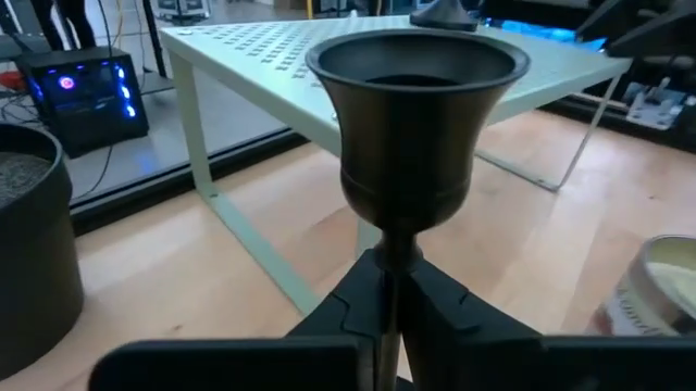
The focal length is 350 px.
The point at (158, 80) is how far from the camera?
Approximately 2.518 metres.
From the point at (361, 57), how far is the point at (141, 72)?
I get 3.091 metres.
checking depth order, the point at (435, 286) or the point at (141, 72) nearer the camera?
The point at (435, 286), by the look of it.
How far does the camera sit from the point at (228, 320)?
0.219 metres from the camera.
For this image, is the point at (172, 234) less than 0.7 metres away from the camera? Yes or no?
Yes.
Is the point at (232, 110) in excess of 1.9 metres from the lens? Yes or no?
Yes.
Would you say the point at (361, 57) lies more than 0.2 metres from where the camera is? Yes or no?
No.
Say how far the point at (435, 286) is from the point at (158, 80).
Roughly 2.950 metres.
